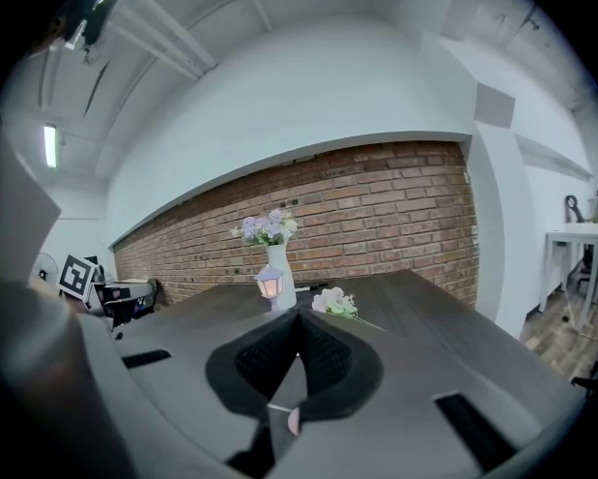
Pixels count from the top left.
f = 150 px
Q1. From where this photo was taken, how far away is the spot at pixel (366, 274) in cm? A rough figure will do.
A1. 69 centimetres

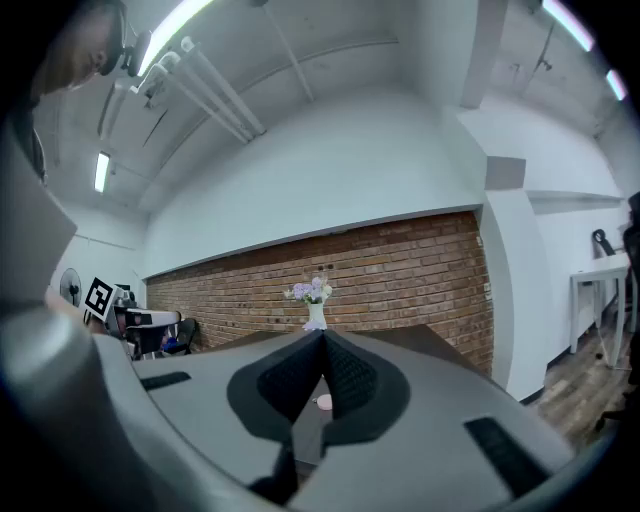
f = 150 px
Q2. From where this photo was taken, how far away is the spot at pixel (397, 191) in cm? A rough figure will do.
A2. 82 centimetres

